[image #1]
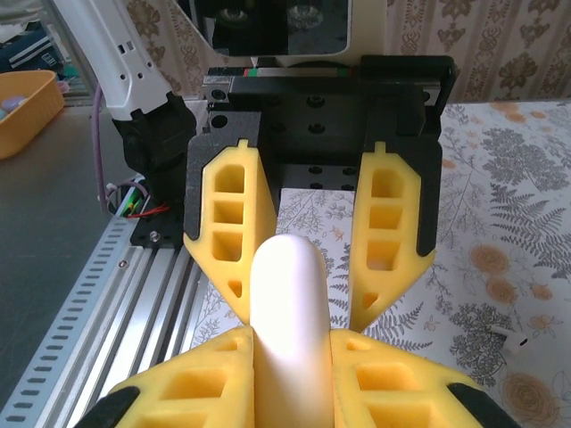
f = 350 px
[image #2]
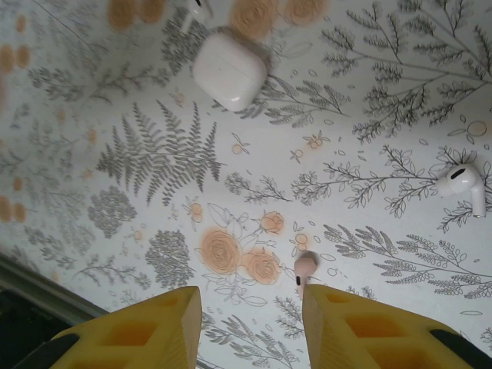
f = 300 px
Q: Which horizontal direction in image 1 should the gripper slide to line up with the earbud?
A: right
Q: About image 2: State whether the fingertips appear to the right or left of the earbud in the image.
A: left
